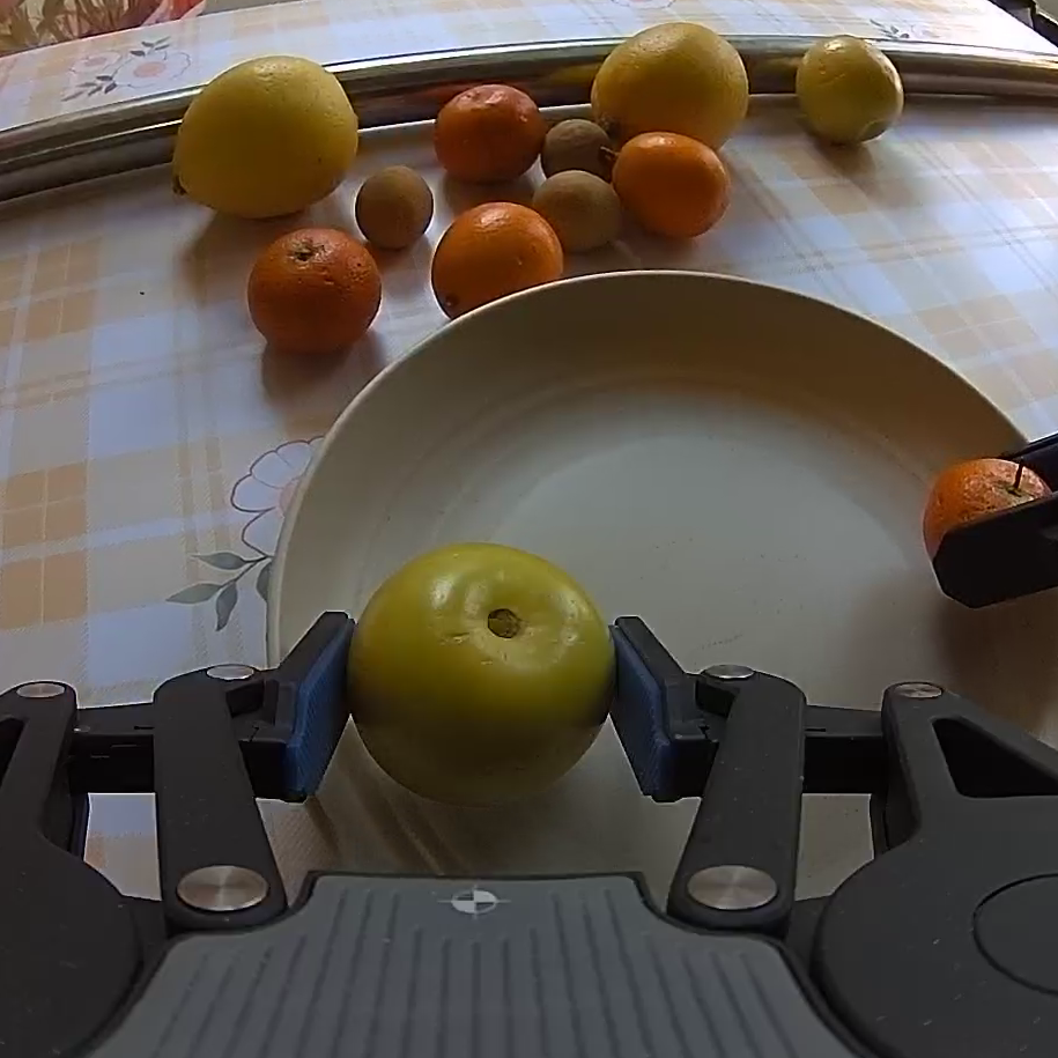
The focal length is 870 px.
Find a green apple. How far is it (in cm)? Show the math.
Location: (482, 657)
Opposite edges: (348, 674), (613, 674)
Size in the image = 613 − 348 = 265 px
Actual size ≈ 4.1 cm
Distance from the camera = focal length × actual size / size in the image = 870 × 4.1 / 265 = 13.5 cm
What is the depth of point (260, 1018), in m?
0.046
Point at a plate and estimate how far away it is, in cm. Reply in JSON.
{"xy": [726, 453], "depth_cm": 22.6}
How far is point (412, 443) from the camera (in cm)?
20.8
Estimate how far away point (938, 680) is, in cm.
18.0
